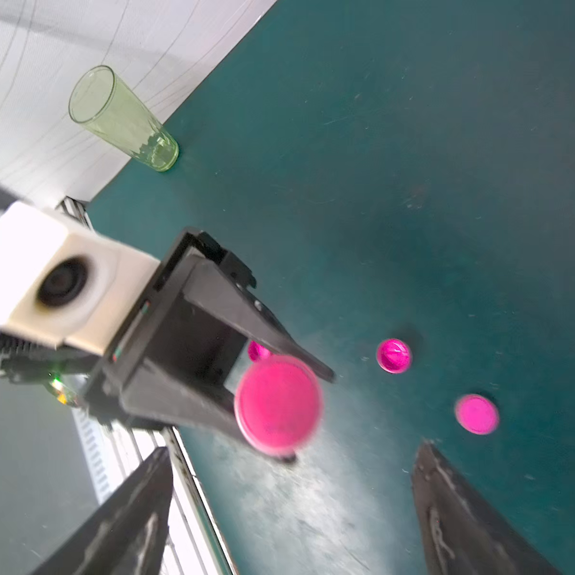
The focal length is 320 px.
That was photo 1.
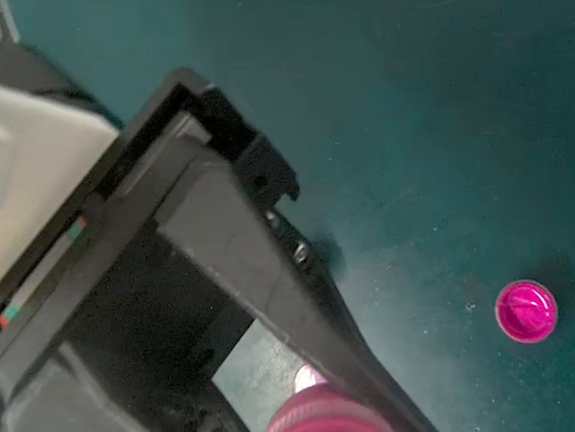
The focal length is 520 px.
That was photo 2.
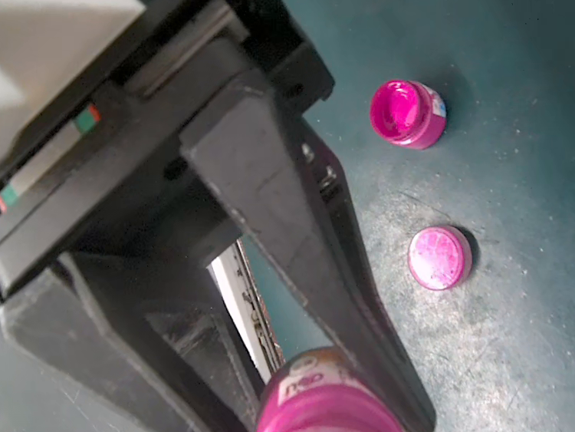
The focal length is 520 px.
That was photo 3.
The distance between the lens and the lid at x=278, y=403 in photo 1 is 117 mm.
